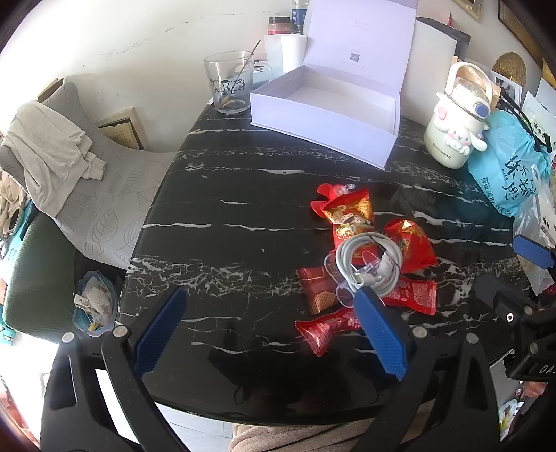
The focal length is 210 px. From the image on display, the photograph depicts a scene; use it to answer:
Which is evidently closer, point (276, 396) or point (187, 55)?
point (276, 396)

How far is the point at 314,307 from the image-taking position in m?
0.17

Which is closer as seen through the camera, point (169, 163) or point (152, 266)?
point (152, 266)

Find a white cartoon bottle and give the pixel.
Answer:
(459, 118)

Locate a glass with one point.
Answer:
[228,82]

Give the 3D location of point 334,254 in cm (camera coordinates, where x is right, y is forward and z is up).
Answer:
(5.7, 18.5, -2.8)

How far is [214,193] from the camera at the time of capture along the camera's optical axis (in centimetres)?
24.4

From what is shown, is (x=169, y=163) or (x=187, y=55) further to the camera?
(x=169, y=163)

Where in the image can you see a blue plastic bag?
[511,167]

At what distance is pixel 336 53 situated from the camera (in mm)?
330

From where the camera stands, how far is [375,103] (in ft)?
1.21

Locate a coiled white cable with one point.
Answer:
(368, 263)

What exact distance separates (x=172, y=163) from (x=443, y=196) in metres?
0.41

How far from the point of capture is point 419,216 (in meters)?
0.22

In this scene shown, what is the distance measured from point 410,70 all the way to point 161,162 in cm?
81.8

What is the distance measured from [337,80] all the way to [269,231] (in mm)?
385

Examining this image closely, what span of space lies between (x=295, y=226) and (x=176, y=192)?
0.498 ft

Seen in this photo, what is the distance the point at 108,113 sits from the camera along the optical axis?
634mm

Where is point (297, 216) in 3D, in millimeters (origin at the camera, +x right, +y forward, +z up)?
(28, 224, 7)

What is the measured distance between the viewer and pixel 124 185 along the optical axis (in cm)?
62.9

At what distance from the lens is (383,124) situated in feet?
1.07

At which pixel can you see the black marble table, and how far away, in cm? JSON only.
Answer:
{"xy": [226, 226], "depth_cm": 21.9}
